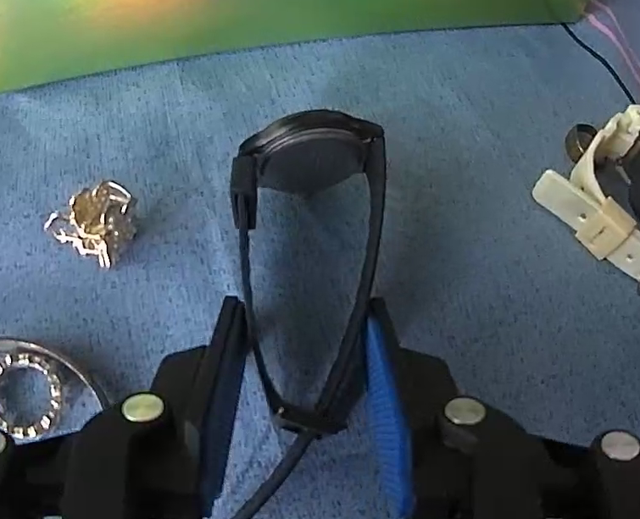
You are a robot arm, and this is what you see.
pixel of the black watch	(308, 155)
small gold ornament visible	yes
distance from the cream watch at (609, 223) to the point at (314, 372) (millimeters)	100
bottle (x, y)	no bottle in view
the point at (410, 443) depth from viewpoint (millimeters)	80
